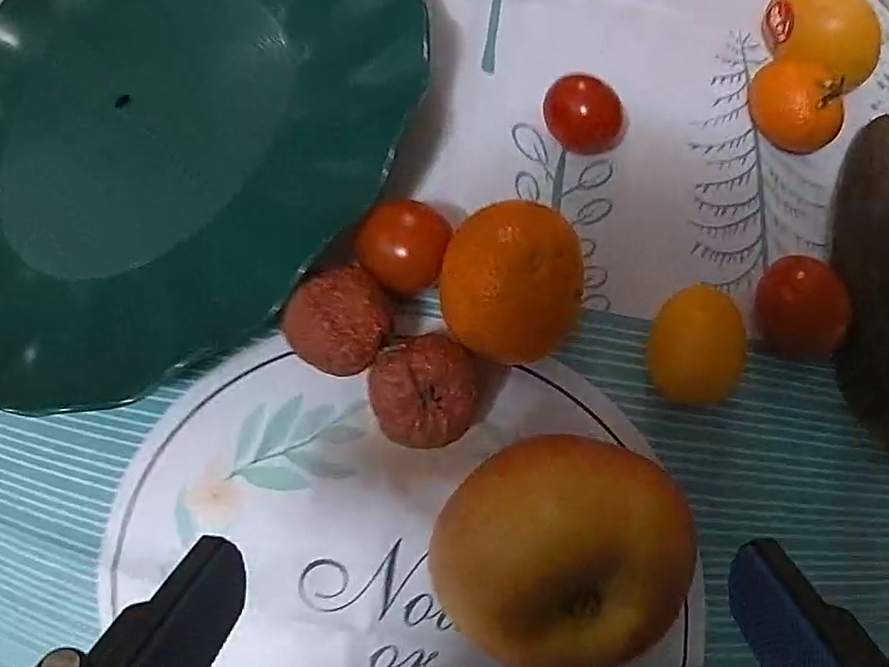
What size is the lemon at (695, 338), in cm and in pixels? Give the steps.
Real size ≈ 3.6 cm
Opposite edges: (695, 284), (695, 405)
Apparent size = 405 − 284 = 121 px
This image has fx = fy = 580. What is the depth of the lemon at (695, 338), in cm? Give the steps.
Depth = focal length × real size / apparent size = 580 × 3.6 / 121 = 17.3 cm
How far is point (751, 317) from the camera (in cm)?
18.8
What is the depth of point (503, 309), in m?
0.145
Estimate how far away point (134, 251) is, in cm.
17.3
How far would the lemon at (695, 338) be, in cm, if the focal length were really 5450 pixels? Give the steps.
Depth = focal length × real size / apparent size = 5450 × 3.6 / 121 = 162.1 cm
